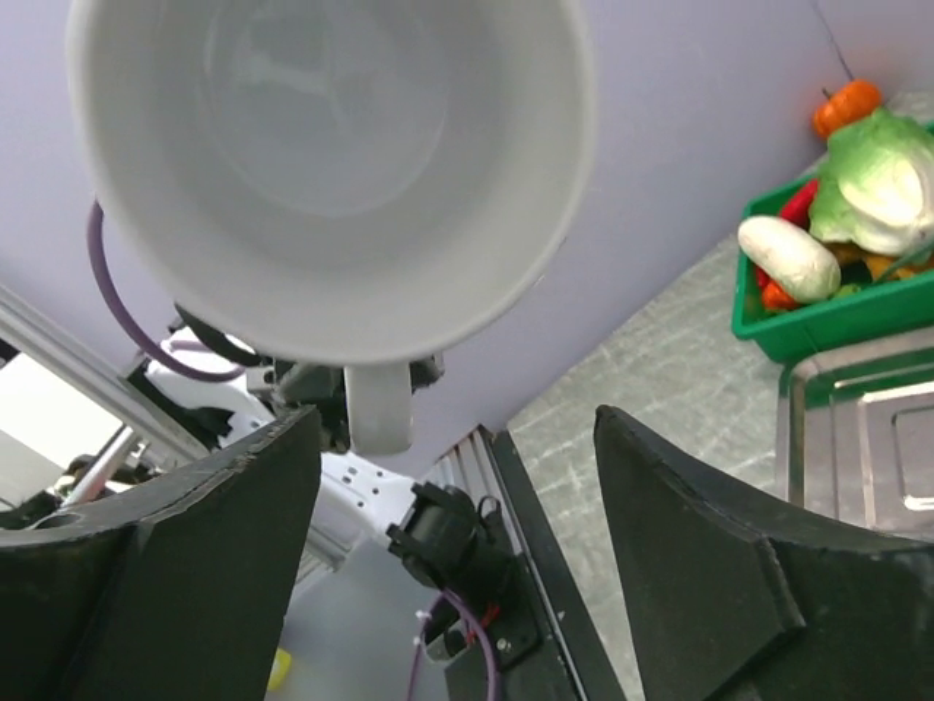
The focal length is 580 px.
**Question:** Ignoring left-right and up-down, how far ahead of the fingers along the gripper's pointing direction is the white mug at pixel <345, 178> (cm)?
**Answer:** Approximately 5.6 centimetres.

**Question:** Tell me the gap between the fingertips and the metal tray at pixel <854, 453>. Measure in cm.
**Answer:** approx 44.6 centimetres

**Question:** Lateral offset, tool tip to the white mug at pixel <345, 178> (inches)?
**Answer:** Maybe 1.3 inches left.

